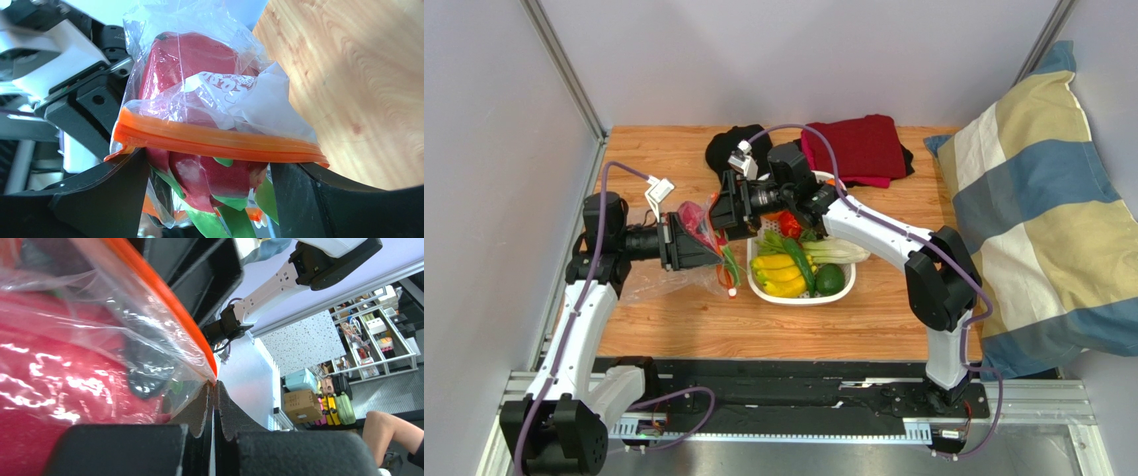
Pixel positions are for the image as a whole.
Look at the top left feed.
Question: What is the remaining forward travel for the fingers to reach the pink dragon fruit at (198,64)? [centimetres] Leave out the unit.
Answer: 1.4

